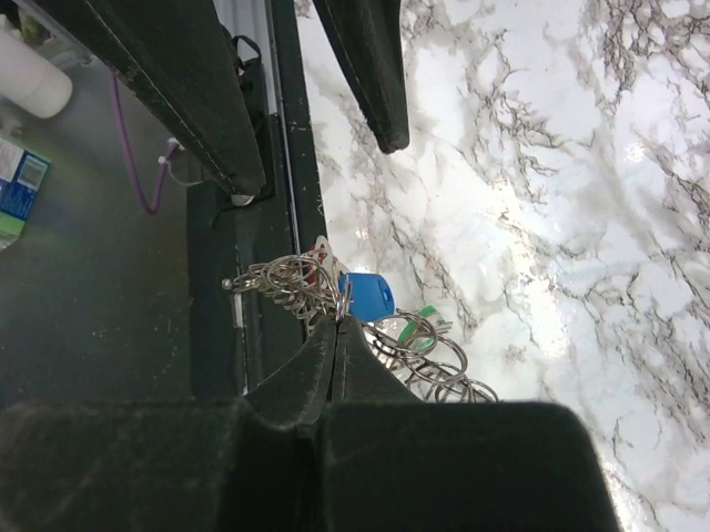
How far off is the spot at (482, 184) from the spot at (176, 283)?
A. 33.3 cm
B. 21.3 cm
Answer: A
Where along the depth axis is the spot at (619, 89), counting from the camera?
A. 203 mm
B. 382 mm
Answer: B
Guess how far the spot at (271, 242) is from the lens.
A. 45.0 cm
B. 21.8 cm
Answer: A
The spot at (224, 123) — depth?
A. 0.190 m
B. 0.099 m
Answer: B
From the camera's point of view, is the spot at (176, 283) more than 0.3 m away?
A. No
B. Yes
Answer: B
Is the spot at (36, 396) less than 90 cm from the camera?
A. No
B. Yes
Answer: B
